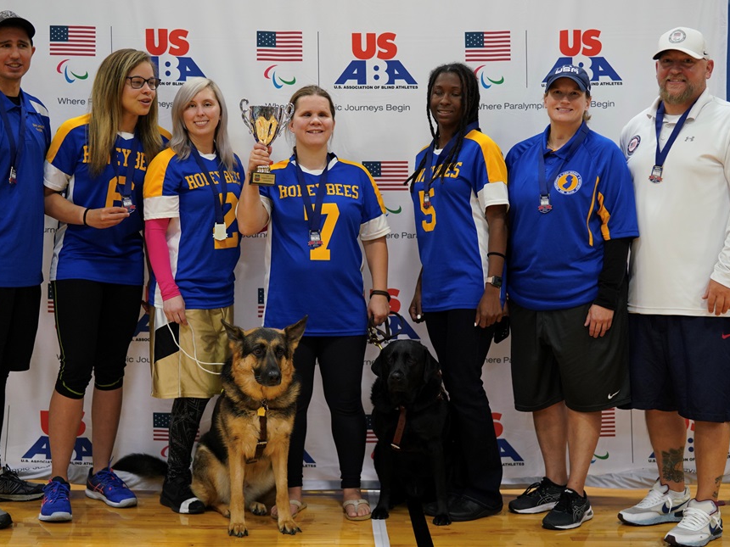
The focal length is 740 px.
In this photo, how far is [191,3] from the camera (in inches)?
155

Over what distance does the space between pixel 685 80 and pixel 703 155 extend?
1.14ft

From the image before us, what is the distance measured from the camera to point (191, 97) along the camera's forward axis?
3.49 m

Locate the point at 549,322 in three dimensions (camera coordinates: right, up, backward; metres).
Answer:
(0.82, -0.22, -3.32)

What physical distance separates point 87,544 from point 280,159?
81.8 inches

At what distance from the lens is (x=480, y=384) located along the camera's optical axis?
3464mm

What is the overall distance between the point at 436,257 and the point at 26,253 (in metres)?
1.87

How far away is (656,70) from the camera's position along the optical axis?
359 centimetres

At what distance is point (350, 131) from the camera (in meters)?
3.98

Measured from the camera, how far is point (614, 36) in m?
3.97

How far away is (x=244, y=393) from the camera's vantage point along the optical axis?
320 centimetres

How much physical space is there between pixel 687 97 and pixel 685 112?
0.20 feet

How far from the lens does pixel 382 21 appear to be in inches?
156

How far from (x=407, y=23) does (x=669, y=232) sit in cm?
177

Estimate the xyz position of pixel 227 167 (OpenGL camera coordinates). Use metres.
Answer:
(-0.67, 0.51, -3.57)

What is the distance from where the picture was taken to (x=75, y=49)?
12.8 feet

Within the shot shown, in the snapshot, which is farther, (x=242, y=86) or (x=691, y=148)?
(x=242, y=86)

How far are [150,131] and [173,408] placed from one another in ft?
4.42

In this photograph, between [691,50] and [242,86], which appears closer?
[691,50]

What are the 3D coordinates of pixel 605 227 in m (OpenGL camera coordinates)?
(1.05, 0.20, -3.27)

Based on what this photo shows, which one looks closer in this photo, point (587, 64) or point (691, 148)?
point (691, 148)
